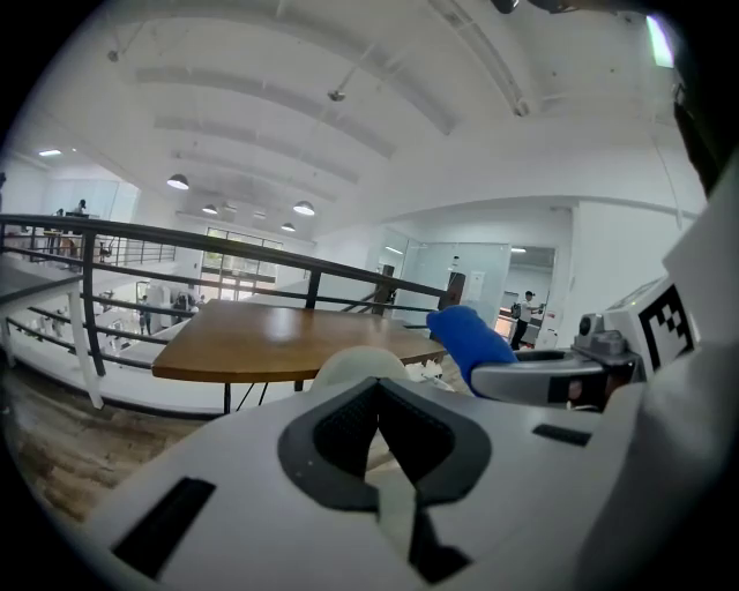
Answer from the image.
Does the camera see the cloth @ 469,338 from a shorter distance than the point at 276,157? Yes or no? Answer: Yes
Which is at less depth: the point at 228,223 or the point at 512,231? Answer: The point at 512,231
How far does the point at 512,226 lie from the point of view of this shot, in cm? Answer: About 274 cm
